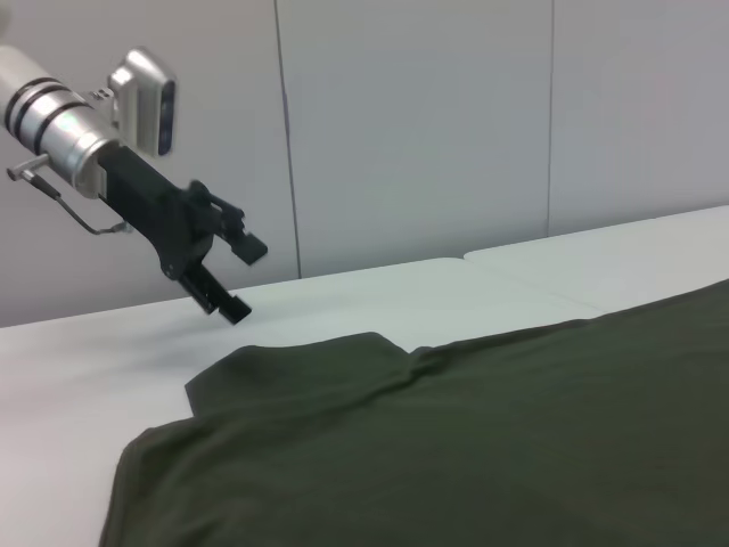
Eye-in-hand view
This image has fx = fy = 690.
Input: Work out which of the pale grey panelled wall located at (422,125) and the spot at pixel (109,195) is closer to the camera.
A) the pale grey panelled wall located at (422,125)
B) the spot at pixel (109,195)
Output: B
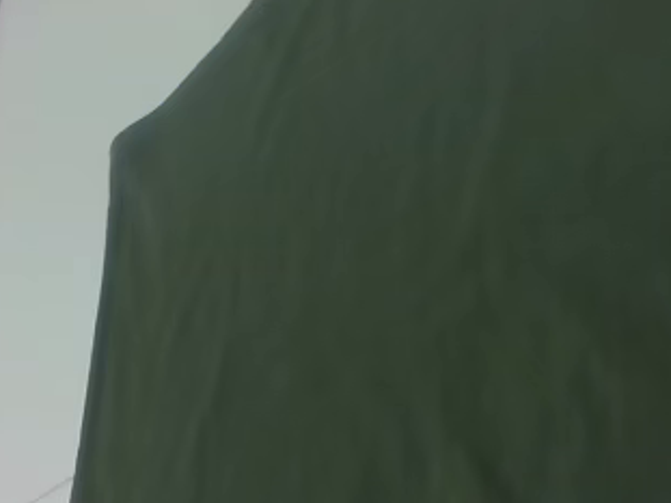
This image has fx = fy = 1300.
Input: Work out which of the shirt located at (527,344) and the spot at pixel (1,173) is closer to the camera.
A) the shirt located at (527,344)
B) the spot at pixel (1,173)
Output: A
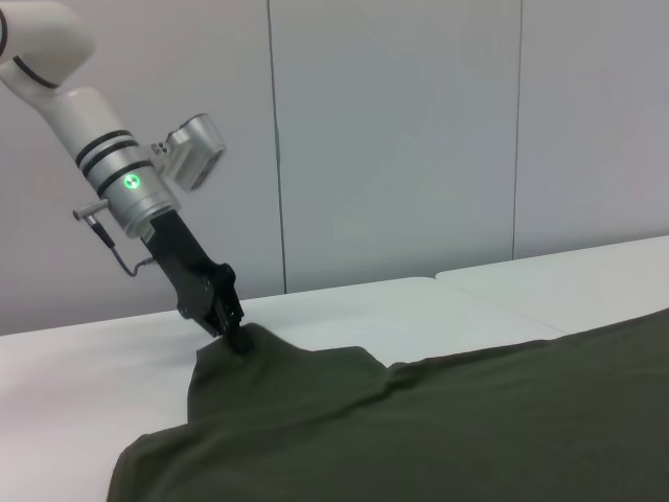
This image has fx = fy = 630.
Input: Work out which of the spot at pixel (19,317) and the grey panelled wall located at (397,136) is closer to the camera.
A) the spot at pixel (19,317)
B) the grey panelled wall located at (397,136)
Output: A
